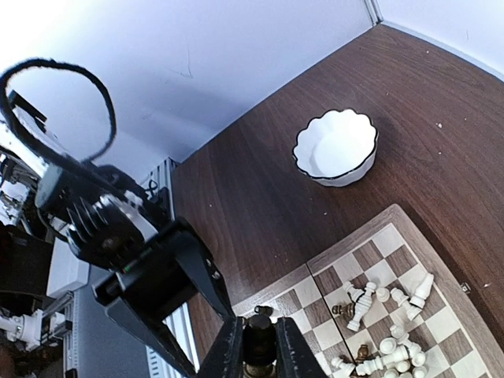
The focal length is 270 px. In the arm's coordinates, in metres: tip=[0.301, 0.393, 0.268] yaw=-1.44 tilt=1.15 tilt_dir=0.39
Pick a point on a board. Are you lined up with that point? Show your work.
Board: at (387, 252)
Where the gripper would land if lowered straight down: (260, 329)
Offset right in the image ~ 0.050 m
Offset up in the image ~ 0.102 m
Image right, in the arm's axes = (cos(yaw), sin(yaw)) = (cos(-1.44), sin(-1.44)) = (0.130, -0.991)
Image up, in the arm's axes = (-sin(yaw), cos(yaw)) = (0.991, 0.130)
Move = offset right * image right + offset up * image up = 0.050 * (0.130, -0.991) + 0.102 * (0.991, 0.130) = (0.108, -0.036) m
New position = tip + move = (0.301, 0.393) + (0.108, -0.036) = (0.409, 0.357) m
Distance to move = sqrt(0.108**2 + (-0.036)**2) = 0.114 m
Lined up (within 0.02 m)? 0.114 >= 0.02, so no
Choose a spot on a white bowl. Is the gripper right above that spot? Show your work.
White bowl: at (335, 150)
Where the gripper would land if lowered straight down: (260, 329)
Offset right in the image ~ 0.015 m
Offset up in the image ~ 0.302 m
Image right, in the arm's axes = (cos(yaw), sin(yaw)) = (cos(-1.44), sin(-1.44)) = (0.130, -0.991)
Image up, in the arm's axes = (-sin(yaw), cos(yaw)) = (0.991, 0.130)
Move = offset right * image right + offset up * image up = 0.015 * (0.130, -0.991) + 0.302 * (0.991, 0.130) = (0.301, 0.024) m
New position = tip + move = (0.301, 0.393) + (0.301, 0.024) = (0.602, 0.417) m
Distance to move = sqrt(0.301**2 + 0.024**2) = 0.302 m
Lined up (within 0.02 m)? 0.302 >= 0.02, so no
